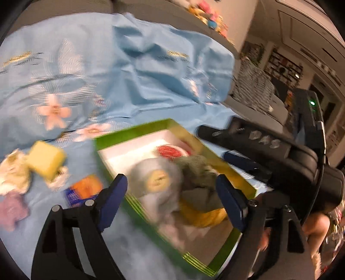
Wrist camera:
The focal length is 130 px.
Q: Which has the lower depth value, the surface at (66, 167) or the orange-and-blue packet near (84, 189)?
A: orange-and-blue packet near (84, 189)
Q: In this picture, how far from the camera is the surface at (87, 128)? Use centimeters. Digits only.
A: 31.1
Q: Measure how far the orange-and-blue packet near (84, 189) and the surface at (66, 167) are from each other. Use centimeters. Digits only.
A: 8.9
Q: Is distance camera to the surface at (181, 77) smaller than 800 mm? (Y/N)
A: Y
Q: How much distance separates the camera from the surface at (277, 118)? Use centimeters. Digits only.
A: 95.0
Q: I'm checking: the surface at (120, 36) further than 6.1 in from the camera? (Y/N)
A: Y
